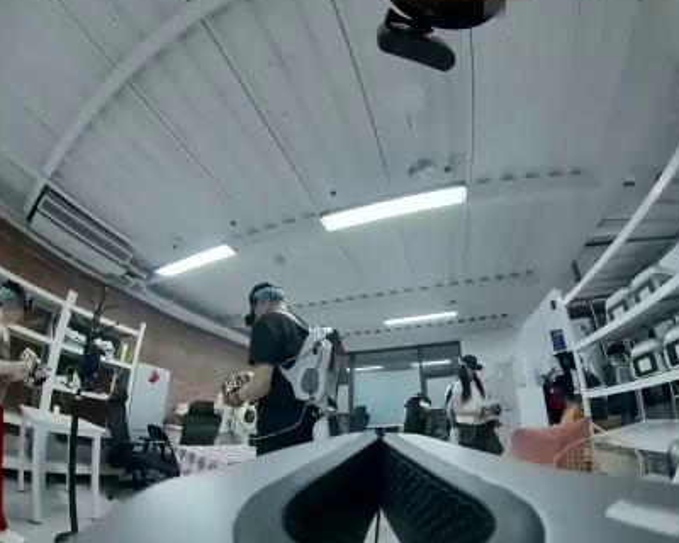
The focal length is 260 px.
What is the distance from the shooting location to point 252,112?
5.585 ft

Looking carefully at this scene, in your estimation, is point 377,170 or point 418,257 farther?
point 418,257

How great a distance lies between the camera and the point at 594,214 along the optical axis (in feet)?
6.987

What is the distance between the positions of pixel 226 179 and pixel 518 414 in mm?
5724

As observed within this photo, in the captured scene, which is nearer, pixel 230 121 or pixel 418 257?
pixel 230 121

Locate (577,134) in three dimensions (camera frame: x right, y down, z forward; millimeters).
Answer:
(1842, -1197, 1470)

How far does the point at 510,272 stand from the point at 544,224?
1108mm

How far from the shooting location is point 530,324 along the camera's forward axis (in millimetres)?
4581

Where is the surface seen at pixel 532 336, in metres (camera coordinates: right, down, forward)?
(4.093, 1.300, 4.441)

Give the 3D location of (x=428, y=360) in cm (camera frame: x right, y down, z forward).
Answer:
(191.0, 191.1, 508.7)

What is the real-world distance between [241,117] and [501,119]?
185.3 centimetres

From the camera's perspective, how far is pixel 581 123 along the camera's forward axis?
54.36 inches

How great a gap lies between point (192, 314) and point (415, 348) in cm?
446.0

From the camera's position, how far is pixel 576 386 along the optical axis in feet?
11.043

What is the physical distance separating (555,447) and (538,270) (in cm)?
298.4

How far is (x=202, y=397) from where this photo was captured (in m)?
4.090

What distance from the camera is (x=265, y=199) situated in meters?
2.430

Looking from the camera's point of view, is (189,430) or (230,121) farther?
(189,430)

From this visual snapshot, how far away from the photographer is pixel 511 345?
4.534 m

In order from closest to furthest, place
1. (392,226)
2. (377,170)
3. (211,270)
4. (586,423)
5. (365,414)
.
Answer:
(586,423), (377,170), (392,226), (211,270), (365,414)

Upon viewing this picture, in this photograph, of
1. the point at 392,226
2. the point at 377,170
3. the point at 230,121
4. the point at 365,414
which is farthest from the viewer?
the point at 365,414

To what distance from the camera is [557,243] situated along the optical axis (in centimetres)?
265.4

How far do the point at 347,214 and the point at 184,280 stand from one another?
10.052 feet
